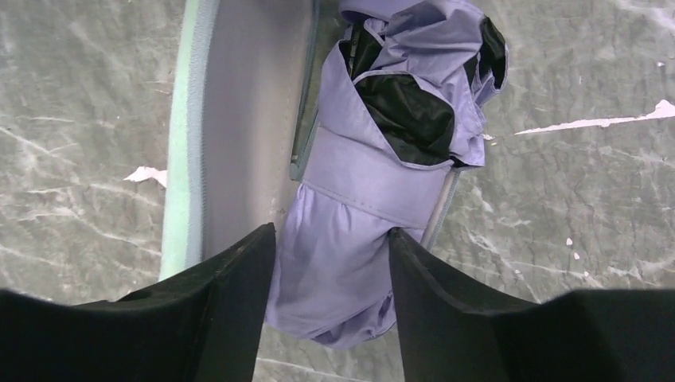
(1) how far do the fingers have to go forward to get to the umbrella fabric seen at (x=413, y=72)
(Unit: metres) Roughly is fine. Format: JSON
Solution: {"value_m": 0.04}
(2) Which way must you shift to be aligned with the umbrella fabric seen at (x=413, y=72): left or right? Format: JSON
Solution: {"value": "right"}
